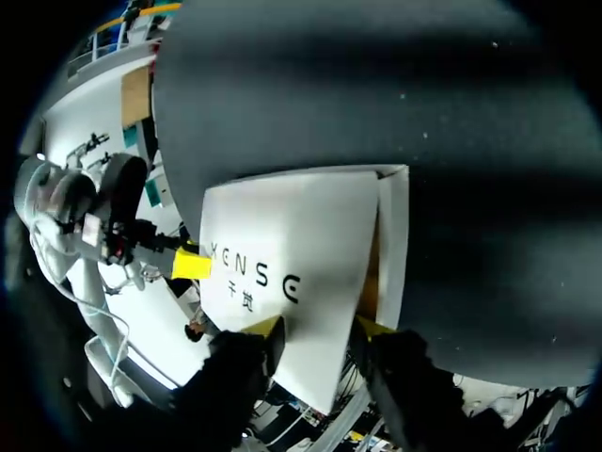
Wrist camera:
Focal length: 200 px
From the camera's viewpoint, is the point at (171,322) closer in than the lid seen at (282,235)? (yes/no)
No

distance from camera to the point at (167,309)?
244.7 centimeters

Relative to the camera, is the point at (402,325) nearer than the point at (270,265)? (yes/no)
No

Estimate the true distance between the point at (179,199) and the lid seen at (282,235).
54.1 centimeters

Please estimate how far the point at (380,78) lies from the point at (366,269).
10.6 centimeters

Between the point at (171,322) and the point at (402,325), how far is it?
363.5 centimeters

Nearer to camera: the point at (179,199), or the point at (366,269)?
The point at (366,269)

